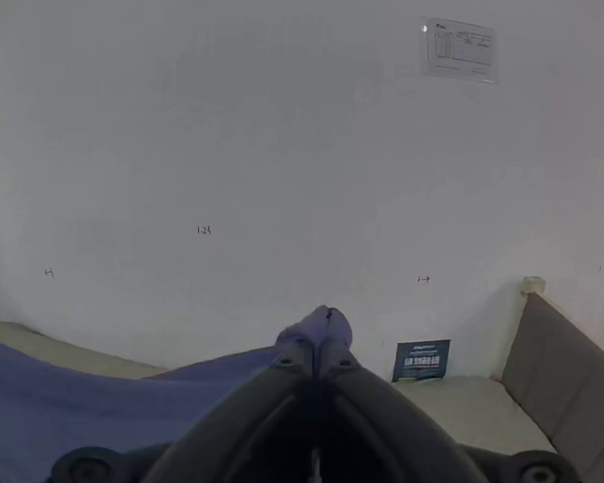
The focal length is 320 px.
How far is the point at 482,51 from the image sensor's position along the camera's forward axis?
661 mm

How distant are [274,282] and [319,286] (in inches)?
4.82

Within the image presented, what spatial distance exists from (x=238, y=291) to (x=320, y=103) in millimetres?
549

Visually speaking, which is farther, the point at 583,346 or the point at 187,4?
the point at 187,4

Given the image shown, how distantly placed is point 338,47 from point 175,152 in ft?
1.63

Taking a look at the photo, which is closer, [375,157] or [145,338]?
[375,157]

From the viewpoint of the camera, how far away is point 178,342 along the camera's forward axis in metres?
0.96

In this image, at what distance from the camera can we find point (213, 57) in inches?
27.84

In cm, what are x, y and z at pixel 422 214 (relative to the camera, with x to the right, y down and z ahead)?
(31.7, -6.6, 80.6)

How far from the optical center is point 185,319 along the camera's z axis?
3.045 feet

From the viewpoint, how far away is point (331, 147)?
0.77m

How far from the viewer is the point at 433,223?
812mm

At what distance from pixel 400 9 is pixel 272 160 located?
518 millimetres

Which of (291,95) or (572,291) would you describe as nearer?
(291,95)

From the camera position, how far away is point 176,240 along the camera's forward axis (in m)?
0.86

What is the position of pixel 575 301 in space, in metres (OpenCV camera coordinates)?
(0.978, 0.251, 0.876)

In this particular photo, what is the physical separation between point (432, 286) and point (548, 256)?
1.361 feet

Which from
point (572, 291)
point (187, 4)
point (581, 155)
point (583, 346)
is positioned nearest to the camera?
point (583, 346)

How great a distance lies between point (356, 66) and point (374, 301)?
0.63m

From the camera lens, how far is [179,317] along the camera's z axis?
929 millimetres

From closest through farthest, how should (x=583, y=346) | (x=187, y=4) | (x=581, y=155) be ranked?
(x=583, y=346) → (x=187, y=4) → (x=581, y=155)

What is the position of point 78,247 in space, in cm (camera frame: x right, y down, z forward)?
(-71.9, 3.7, 88.5)

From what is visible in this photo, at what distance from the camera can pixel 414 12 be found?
0.64 meters
